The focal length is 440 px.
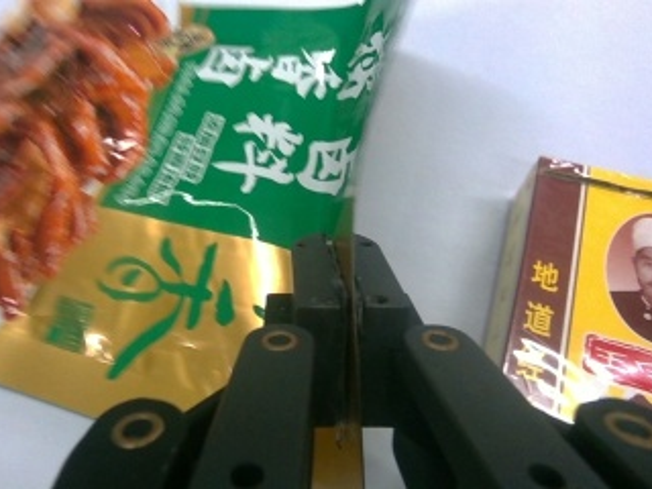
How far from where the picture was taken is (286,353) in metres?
0.068

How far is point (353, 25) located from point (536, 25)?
0.237 ft

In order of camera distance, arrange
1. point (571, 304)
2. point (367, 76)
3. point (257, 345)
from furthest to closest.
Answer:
point (367, 76)
point (571, 304)
point (257, 345)

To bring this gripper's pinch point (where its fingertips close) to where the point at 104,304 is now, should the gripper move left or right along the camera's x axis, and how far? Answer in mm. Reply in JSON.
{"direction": "left", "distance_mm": 66}

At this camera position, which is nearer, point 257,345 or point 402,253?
point 257,345

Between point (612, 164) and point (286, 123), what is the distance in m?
0.107

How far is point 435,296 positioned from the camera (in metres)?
0.133

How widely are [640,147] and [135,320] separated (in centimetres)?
16.9

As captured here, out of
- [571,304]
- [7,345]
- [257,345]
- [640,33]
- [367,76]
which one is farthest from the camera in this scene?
[640,33]

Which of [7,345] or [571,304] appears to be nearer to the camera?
[571,304]

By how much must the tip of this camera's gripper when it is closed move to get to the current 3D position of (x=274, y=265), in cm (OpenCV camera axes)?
(-1.5, 0.0, 1.5)

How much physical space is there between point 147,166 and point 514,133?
12.5cm

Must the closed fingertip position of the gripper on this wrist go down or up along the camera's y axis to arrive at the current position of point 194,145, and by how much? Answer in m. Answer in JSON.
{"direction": "up", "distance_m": 0.039}

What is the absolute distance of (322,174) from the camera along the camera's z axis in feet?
0.455

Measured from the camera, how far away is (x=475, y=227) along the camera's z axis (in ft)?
0.466

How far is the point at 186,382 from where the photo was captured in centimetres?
11.7

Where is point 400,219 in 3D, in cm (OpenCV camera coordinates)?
(2.4, -0.8, 14.5)

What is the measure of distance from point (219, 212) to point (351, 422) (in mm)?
79

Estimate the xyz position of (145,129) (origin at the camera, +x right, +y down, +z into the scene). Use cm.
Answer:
(-6.3, -4.0, 14.9)

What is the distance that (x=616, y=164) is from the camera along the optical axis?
149 millimetres

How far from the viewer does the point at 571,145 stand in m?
0.153

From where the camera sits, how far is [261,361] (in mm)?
65

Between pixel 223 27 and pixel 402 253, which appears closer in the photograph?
pixel 402 253

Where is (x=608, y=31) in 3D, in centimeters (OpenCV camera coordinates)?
(10.6, -8.1, 17.5)

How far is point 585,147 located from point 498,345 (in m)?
0.086

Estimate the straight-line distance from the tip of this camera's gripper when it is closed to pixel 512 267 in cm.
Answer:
4.6

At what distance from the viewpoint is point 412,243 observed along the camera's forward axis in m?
0.141
